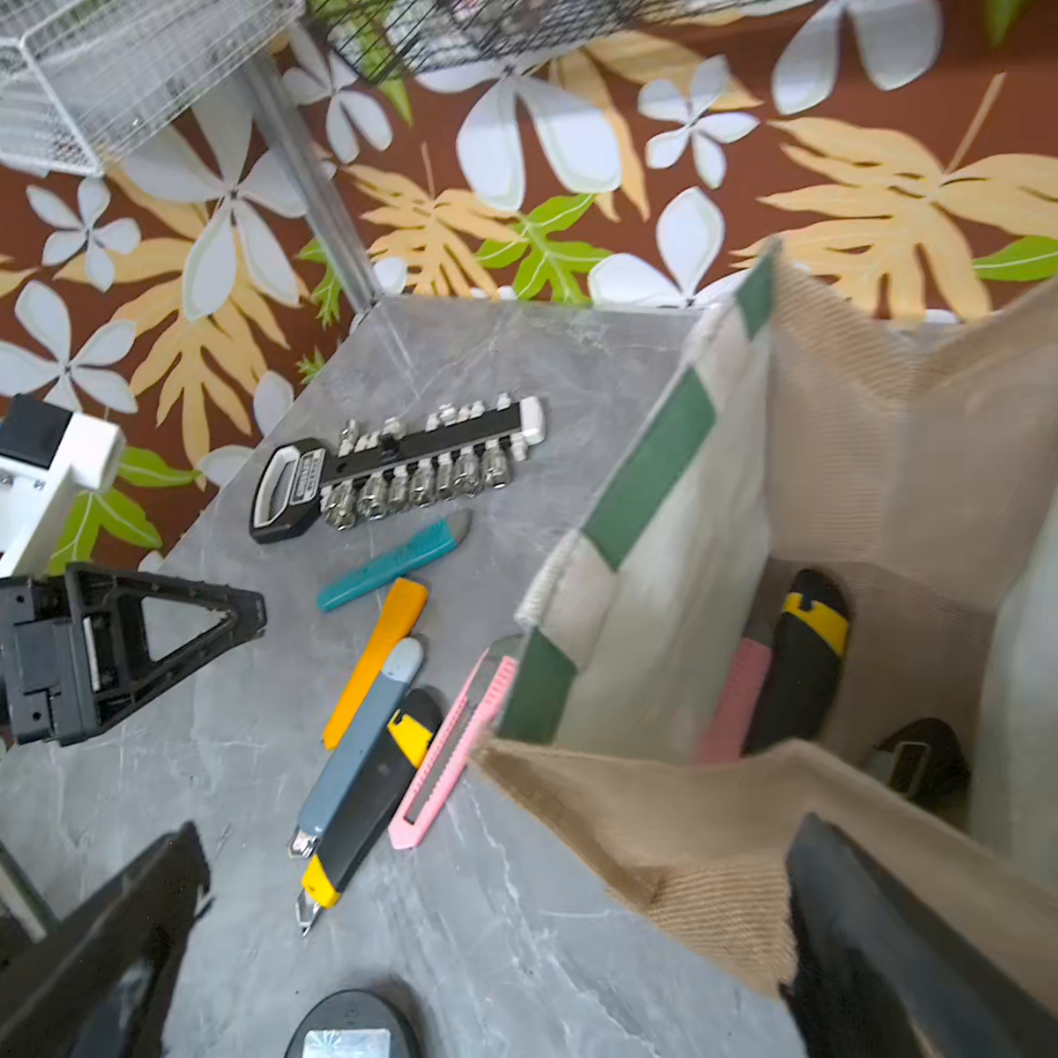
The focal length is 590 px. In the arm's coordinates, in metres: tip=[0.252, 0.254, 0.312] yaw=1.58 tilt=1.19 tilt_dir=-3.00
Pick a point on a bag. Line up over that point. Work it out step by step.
Bag: at (734, 479)
Going straight down, the gripper lands at: (669, 1008)
Offset right in the image ~ 0.083 m
Offset up in the image ~ 0.184 m
Image right, in the arm's axes = (cos(yaw), sin(yaw)) = (cos(1.58), sin(1.58)) = (-0.009, 1.000)
Image up, in the arm's axes = (-sin(yaw), cos(yaw)) = (-1.000, -0.009)
Move = offset right * image right + offset up * image up = 0.083 * (-0.009, 1.000) + 0.184 * (-1.000, -0.009) = (-0.185, 0.081) m
New position = tip + move = (0.252, 0.254) + (-0.185, 0.081) = (0.067, 0.335) m
Length of the move = sqrt((-0.185)**2 + 0.081**2) = 0.202 m
Lined up to begin with (within 0.02 m)? 0.202 >= 0.02, so no
